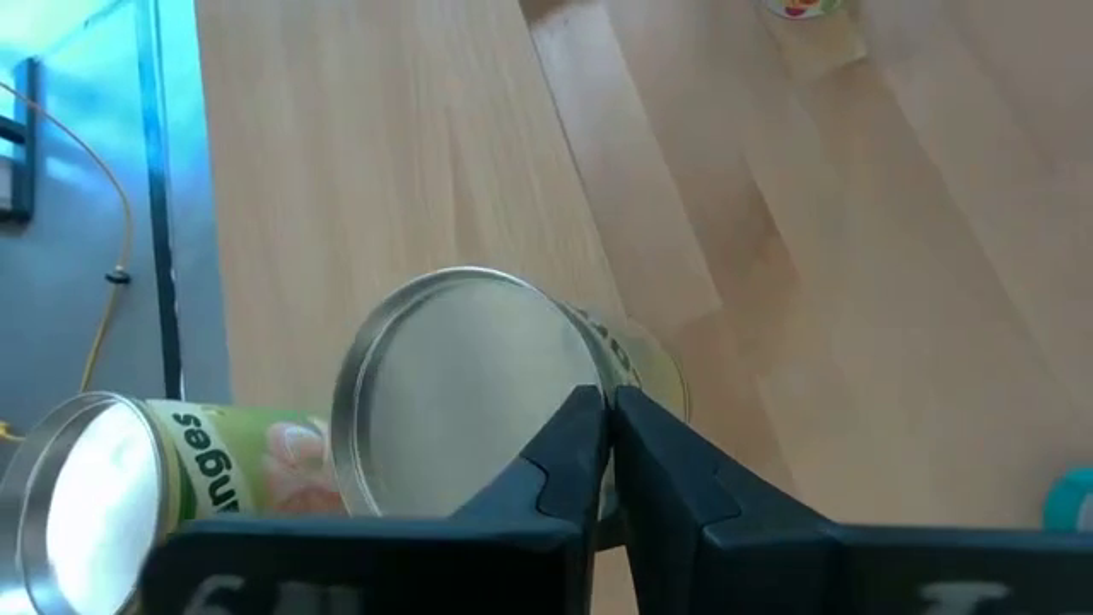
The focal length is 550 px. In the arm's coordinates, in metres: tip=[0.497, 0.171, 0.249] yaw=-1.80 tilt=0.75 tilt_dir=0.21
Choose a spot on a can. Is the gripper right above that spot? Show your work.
Can: pixel (460, 385)
Where the gripper would land: (723, 465)
Error right in the picture ≈ -0.034 m
Error up in the picture ≈ 0.008 m
Picture right, in the arm's axes = (cos(yaw), sin(yaw)) = (cos(-1.80), sin(-1.80)) = (-0.227, -0.974)
Picture up, in the arm's axes = (-sin(yaw), cos(yaw)) = (0.974, -0.227)
Move = error right × picture right + error up × picture up = -0.034 × (-0.227, -0.974) + 0.008 × (0.974, -0.227) = (0.016, 0.031) m
New position = tip + move = (0.497, 0.171) + (0.016, 0.031) = (0.513, 0.202) m
Length of the move = √(0.016² + 0.031²) = 0.035 m
Lined up (within 0.02 m)? 0.035 ≥ 0.02, so no
